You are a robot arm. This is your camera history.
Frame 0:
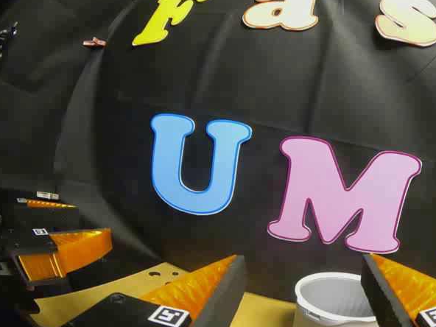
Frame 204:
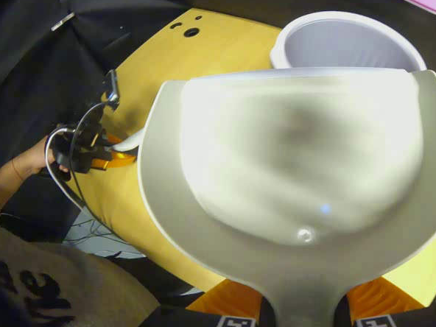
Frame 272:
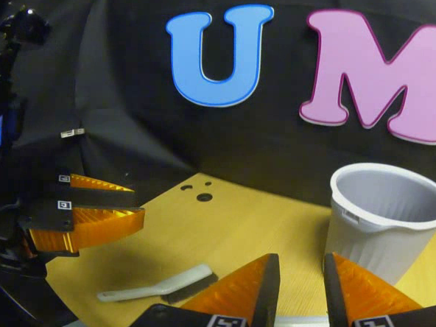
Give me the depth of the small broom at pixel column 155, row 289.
approximately 39.1 cm
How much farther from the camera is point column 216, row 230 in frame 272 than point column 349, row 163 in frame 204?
50.1 cm
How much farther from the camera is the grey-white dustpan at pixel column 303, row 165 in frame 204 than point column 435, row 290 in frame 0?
9.0 cm
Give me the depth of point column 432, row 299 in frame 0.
approximately 5.6 cm
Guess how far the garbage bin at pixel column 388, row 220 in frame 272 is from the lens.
approximately 23.8 cm
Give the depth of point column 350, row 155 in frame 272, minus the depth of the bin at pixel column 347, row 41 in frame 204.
17.7 cm
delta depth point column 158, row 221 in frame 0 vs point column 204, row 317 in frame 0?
approximately 74.0 cm
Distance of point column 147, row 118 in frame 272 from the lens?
approximately 89.1 cm
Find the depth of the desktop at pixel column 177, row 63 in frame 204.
approximately 67.4 cm
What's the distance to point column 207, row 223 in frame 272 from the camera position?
approximately 67.5 cm
